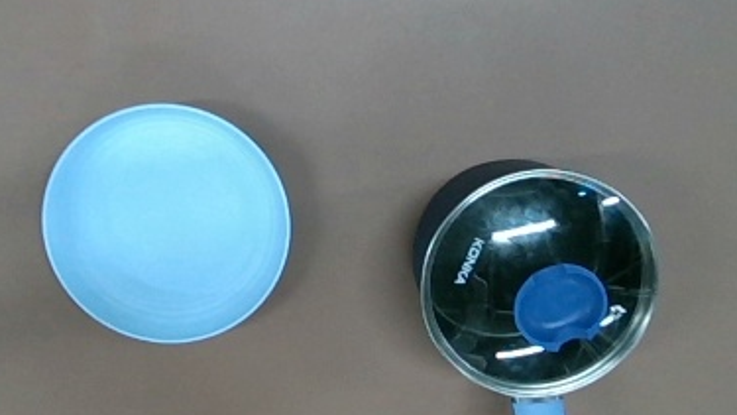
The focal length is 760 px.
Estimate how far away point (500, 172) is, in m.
0.548
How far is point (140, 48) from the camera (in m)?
0.604
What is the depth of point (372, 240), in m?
0.626
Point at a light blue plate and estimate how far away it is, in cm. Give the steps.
Location: (166, 211)
Endpoints: (44, 224), (289, 224)
Apparent span = 289 - 44 = 245 px
True span ≈ 19.6 cm
Distance from the camera = focal length × true span / apparent span = 760 × 19.6 / 245 = 60.8 cm
